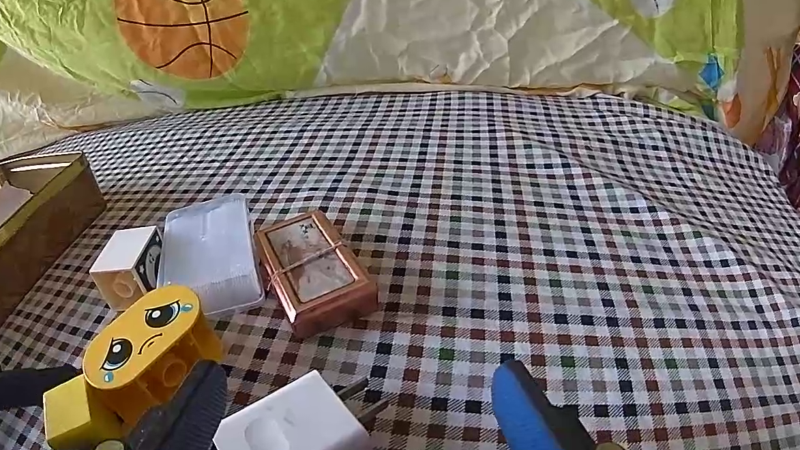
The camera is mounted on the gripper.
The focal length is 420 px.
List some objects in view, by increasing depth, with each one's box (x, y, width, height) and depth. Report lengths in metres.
1. copper playing card box: [256, 210, 123, 128]; 0.191 m
2. white toy block: [90, 226, 72, 86]; 0.192 m
3. clear plastic case: [160, 194, 105, 124]; 0.215 m

